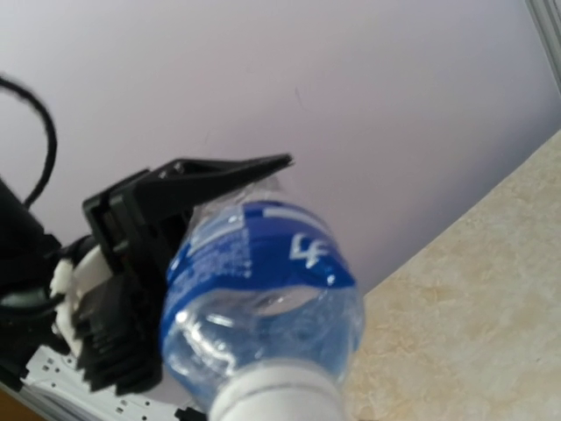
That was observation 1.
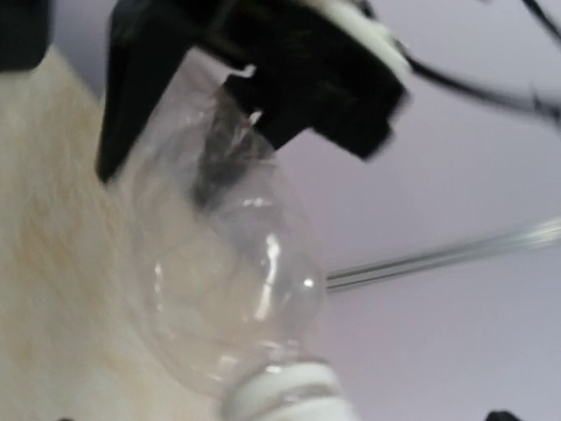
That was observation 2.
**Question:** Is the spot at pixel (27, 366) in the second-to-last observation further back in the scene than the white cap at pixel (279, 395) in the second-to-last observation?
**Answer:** yep

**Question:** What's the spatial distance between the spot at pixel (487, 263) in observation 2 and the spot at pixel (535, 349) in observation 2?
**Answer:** 19.0 cm

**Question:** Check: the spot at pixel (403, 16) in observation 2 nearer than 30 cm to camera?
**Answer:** nope

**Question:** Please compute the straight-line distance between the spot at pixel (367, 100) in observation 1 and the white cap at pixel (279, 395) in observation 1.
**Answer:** 57.0 cm

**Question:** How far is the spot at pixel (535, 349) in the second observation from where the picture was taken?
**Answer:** 67.6 cm

